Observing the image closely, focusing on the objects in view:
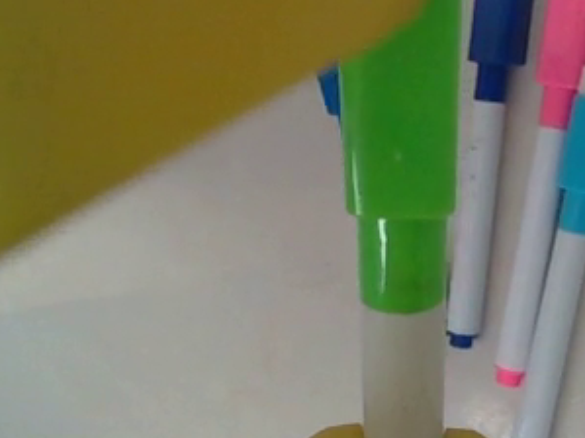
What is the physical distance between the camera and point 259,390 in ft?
0.956

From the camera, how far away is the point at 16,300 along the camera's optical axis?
1.382 feet

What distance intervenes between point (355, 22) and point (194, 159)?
26.1 cm

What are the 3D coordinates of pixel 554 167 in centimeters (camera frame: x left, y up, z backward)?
(-6.8, 1.4, -19.3)

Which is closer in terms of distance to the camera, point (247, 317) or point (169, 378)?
point (247, 317)

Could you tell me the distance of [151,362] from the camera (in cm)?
33.9

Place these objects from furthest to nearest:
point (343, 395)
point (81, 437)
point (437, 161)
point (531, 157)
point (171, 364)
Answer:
1. point (81, 437)
2. point (171, 364)
3. point (343, 395)
4. point (531, 157)
5. point (437, 161)

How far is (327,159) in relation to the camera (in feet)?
0.850

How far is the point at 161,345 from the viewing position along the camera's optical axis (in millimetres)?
333

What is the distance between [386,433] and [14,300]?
37.4cm

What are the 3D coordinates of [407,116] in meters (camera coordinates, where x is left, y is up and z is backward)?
(-0.010, 0.009, -0.066)

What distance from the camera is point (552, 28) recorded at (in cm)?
18.8

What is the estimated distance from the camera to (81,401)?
0.381m

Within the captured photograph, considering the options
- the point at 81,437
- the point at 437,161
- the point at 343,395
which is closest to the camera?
the point at 437,161

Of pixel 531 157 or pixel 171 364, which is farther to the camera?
pixel 171 364

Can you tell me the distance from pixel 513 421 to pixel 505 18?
0.371ft

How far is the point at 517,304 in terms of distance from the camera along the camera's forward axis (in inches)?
8.02

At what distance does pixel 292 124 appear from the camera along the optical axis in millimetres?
270

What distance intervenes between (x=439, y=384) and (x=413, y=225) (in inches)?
0.81

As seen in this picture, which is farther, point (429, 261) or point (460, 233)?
point (460, 233)

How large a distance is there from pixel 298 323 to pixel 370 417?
0.629 ft

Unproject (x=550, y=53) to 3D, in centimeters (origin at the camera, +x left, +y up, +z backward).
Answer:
(-6.6, 4.2, -18.9)
